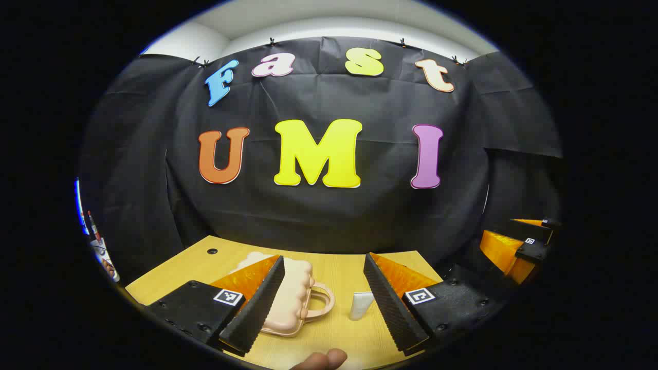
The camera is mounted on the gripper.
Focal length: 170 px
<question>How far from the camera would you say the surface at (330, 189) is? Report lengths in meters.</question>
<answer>0.607 m</answer>
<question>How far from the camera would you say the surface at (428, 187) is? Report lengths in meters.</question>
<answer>0.586 m</answer>
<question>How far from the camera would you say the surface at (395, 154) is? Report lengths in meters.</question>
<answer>0.579 m</answer>
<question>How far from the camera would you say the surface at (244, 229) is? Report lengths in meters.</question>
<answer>0.661 m</answer>
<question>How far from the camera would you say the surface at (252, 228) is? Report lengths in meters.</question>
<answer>0.659 m</answer>
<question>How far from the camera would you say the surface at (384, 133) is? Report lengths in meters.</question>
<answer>0.570 m</answer>
